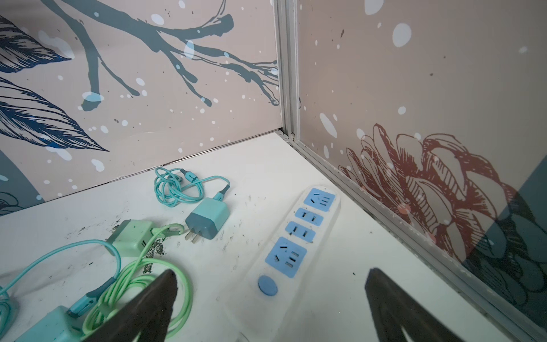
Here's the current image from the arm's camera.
The sideways correction needed to align the end effector with the teal plug @ 207,217 is three inches left.
Measured along the approach axis, the fingertips are short of the teal plug @ 207,217 by six inches.
